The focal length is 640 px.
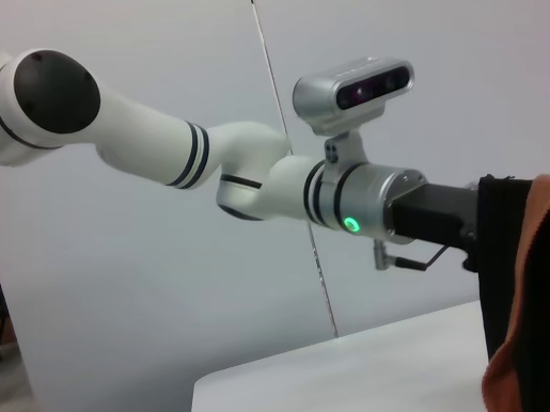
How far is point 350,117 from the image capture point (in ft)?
1.617

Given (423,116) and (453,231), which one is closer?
(453,231)

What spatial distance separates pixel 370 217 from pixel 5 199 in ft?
1.679

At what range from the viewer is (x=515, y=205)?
36.8 centimetres

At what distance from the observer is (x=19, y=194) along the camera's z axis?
80.7 cm

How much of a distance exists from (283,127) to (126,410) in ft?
1.371

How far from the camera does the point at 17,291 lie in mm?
815

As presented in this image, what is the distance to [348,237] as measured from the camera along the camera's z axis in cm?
84.9

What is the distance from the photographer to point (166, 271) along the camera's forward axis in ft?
2.721

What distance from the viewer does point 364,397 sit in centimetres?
61.5

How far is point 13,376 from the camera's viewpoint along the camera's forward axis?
385.5 centimetres

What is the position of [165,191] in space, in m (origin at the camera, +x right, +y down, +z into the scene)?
(-0.140, -0.018, 0.823)

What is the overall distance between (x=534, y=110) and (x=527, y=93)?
0.025 m

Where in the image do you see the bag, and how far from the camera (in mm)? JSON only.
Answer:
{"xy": [508, 251], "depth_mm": 375}

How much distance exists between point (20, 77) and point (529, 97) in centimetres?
65.5

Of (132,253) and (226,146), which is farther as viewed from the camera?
(132,253)

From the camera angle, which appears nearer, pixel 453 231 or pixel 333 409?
pixel 453 231

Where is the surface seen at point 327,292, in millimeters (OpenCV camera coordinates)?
(69, 115, 851)
